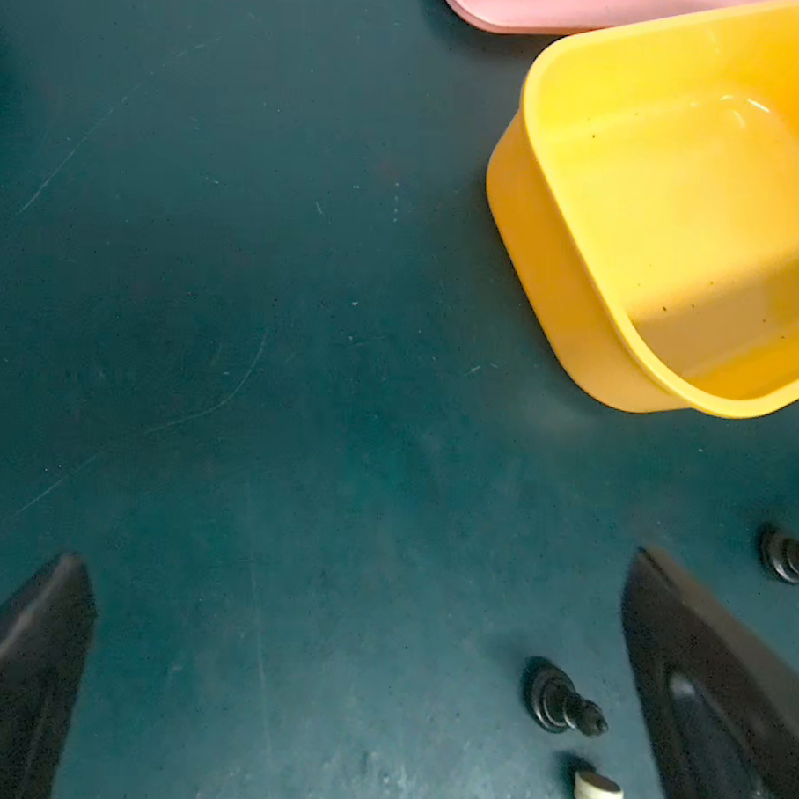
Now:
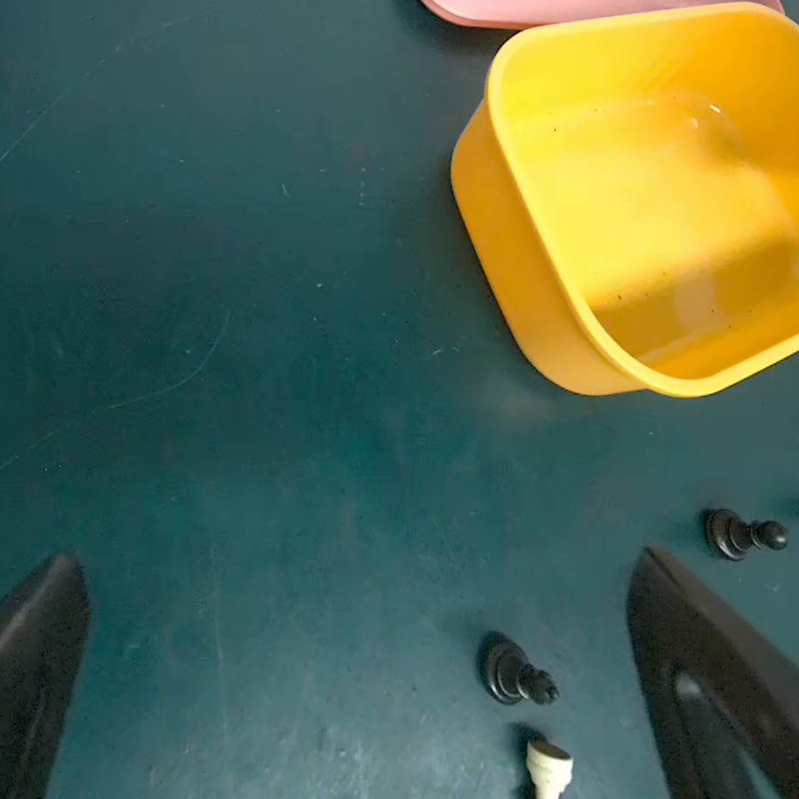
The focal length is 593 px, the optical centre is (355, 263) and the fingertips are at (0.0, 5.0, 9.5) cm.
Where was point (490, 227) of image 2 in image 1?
[527, 241]
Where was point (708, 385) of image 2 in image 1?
[759, 406]
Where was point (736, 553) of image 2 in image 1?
[794, 577]
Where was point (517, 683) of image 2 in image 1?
[564, 712]
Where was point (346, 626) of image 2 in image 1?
[387, 649]
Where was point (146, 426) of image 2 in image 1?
[186, 448]
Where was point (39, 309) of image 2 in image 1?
[81, 333]
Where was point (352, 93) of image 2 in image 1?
[384, 107]
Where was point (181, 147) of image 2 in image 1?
[216, 168]
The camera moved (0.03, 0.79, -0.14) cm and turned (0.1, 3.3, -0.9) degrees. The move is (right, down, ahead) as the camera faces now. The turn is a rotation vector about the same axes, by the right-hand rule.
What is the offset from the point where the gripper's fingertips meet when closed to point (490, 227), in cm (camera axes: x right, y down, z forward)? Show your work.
In image 1: (527, 241)
Lens distortion: small
With the camera's turn undone = (527, 241) rotated by (-0.1, -3.3, 0.9) degrees = (491, 245)
Shift in y = 245 - 227 = 18 px
Pixels from centre = 245 - 263 = -18 px
Depth = (focal length * move down - pixels from centre * move ahead) / shift = (593 * 0.79 - (-18) * (-0.14)) / 18 = (468.47 - 2.52) / 18 = 465.95 / 18 = 25.9 cm
Right of the camera = (x - centre x) * depth / focal length = (490 - 355) * 25.9 / 593 = 5.9 cm
Down from the camera = (y - centre y) * depth / focal length = (227 - 263) * 25.9 / 593 = -1.6 cm
Offset = (right, down, depth) - fingertips = (5.9, -1.6, 25.9) - (0.0, 5.0, 9.5) = (5.9, -6.6, 16.4) cm
Would closing now pinch that exact spot? no
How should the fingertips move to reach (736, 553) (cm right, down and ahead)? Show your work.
In image 1: (794, 577)
Lens distortion: small
With the camera's turn undone = (794, 577) rotated by (-0.1, -3.3, 0.9) degrees = (739, 572)
Shift in y = 572 - 553 = 19 px
Pixels from centre = 572 - 263 = 309 px
Depth = (focal length * move down - pixels from centre * move ahead) / shift = (593 * 0.79 - 309 * (-0.14)) / 19 = (468.47 - (-43.26)) / 19 = 511.73 / 19 = 26.9 cm
Right of the camera: about 17.4 cm
Down from the camera: about 12.4 cm
Offset = (right, down, depth) - fingertips = (17.4, 12.4, 26.9) - (0.0, 5.0, 9.5) = (17.4, 7.4, 17.4) cm
Would closing now pinch that exact spot? no
